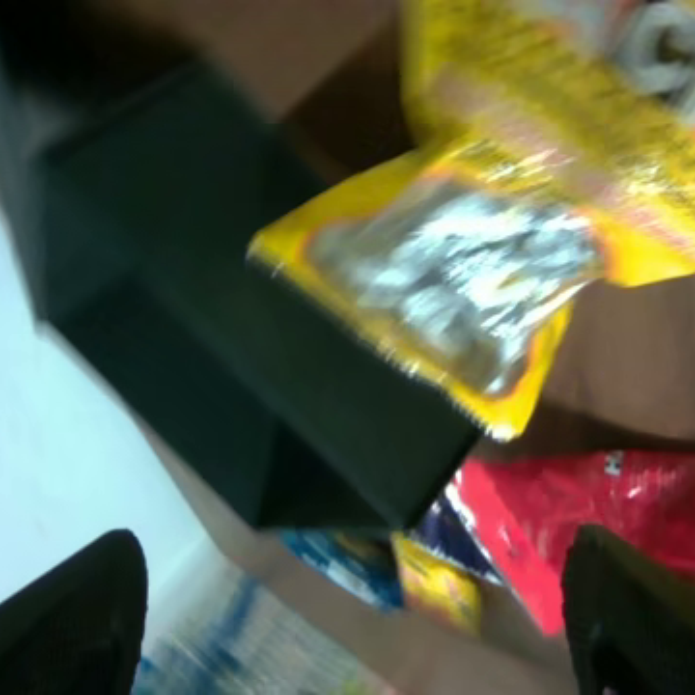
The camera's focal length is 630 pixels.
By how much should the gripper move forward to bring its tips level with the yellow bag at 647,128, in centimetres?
5.5 centimetres
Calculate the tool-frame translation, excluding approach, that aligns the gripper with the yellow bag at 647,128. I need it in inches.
2.2 inches to the right / 2.3 inches up
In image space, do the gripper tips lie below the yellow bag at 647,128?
yes
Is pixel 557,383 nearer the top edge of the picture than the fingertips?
yes
